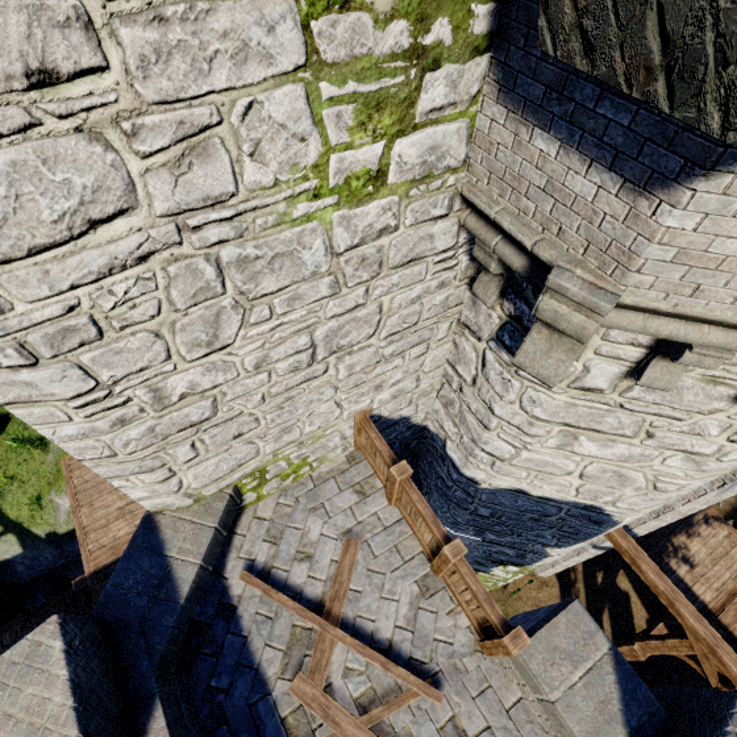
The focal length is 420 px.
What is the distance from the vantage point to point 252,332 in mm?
3761

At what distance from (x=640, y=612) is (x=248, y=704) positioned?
14.7 metres

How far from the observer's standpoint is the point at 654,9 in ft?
5.46

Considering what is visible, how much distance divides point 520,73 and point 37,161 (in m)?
2.94

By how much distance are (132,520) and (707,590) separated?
14.3 metres

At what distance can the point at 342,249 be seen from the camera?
362 centimetres

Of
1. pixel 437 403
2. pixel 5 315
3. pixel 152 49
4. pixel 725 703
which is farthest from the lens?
pixel 437 403

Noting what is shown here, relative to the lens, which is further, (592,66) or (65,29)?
(592,66)

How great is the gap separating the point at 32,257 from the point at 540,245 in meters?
3.35

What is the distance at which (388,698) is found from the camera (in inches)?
206

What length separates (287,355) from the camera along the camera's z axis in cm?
428

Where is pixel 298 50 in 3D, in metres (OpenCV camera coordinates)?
(-0.39, -1.75, 2.35)

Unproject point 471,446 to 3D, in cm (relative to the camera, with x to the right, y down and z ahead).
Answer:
(172, 130, 695)

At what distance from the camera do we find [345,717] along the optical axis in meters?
5.05

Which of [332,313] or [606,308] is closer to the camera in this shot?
[606,308]

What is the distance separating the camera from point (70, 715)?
352 cm

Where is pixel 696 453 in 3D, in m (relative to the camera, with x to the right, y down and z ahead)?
(4.07, 1.05, 5.16)

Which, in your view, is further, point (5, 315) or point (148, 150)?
point (5, 315)

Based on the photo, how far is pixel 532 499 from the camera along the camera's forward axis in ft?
24.5

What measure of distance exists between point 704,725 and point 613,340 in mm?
3785

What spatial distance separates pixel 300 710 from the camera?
515 cm

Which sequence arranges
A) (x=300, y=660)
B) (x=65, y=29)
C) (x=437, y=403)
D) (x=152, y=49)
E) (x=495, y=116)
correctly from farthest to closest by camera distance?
(x=437, y=403)
(x=300, y=660)
(x=495, y=116)
(x=152, y=49)
(x=65, y=29)

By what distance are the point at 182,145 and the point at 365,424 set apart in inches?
174
